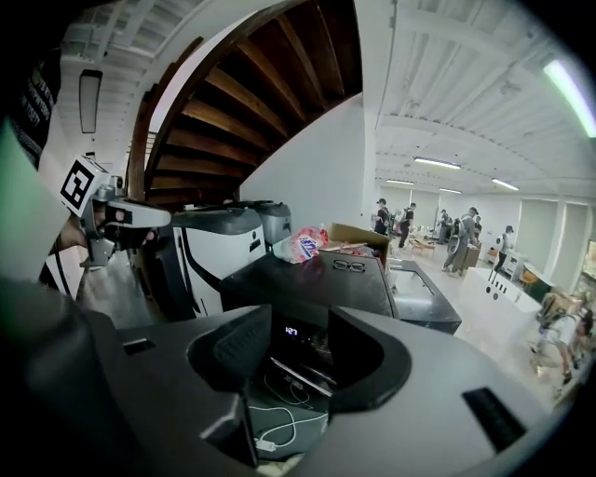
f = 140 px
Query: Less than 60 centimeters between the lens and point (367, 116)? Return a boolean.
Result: False
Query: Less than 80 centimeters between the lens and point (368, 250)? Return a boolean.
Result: False
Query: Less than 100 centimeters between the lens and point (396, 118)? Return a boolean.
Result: False
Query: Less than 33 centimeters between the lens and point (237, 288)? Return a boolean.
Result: False
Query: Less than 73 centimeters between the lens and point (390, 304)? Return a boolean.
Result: True
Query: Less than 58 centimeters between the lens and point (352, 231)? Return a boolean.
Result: False
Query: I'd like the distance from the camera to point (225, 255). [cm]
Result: I'd estimate 68.6 centimeters.
